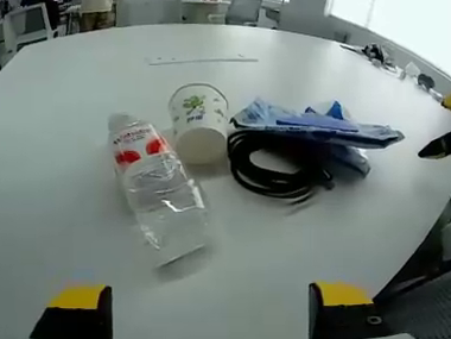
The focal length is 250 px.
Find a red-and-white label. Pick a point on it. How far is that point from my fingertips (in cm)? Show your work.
Where the fingertips would meet: pixel (206, 274), depth ≈ 12.4 cm
Red-and-white label: pixel (139, 146), depth ≈ 20.3 cm
Ahead = object depth − fingertip depth = 20.3 − 12.4 = 7.9 cm
Right of the fingertips ≈ -5.7 cm
Down from the fingertips ≈ -7.6 cm
Distance = √(ahead² + right² + down²) = √(7.9² + (-5.7)² + (-7.6)²) = 12.4 cm
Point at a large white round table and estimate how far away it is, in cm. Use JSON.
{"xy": [61, 96], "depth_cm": 38.1}
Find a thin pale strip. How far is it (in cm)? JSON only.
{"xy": [202, 60], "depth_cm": 57.1}
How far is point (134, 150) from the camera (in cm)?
20.1
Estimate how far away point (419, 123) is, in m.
0.53
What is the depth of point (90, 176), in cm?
24.9
